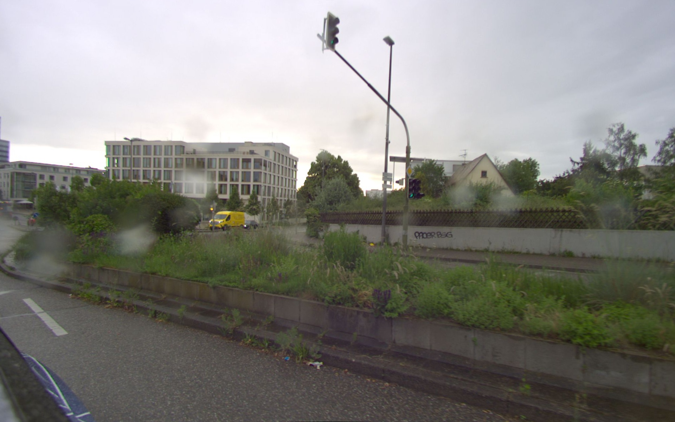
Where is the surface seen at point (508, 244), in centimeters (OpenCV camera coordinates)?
(687, 133, 1365)

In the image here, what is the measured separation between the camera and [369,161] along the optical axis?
17.6 metres

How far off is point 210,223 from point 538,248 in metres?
11.6

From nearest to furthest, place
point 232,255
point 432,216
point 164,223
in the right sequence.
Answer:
point 232,255 → point 164,223 → point 432,216

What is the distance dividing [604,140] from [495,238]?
59.3 metres

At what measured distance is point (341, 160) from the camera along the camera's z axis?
51.2m

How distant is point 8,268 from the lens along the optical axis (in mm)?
9548

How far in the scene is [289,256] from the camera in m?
6.56

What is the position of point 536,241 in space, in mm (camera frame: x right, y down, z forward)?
(7574, 1131, 13020)

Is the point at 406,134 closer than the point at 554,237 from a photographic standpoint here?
No

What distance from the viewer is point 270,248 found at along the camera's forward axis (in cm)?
681

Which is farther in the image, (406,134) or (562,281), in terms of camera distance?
(406,134)

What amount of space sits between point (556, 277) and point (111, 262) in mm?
13617

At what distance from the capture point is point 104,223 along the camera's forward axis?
989 cm

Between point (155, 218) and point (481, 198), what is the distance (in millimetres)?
14622

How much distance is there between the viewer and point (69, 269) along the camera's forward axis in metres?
7.77

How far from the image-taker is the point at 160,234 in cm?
992

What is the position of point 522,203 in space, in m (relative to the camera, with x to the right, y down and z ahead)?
(7.99, -0.25, 14.73)

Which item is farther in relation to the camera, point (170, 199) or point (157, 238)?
point (170, 199)

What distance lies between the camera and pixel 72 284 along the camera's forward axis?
24.2 ft

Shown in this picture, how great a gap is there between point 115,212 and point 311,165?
4011 centimetres

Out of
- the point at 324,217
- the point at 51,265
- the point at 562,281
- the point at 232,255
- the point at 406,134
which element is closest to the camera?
the point at 232,255

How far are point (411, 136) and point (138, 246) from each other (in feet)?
37.1
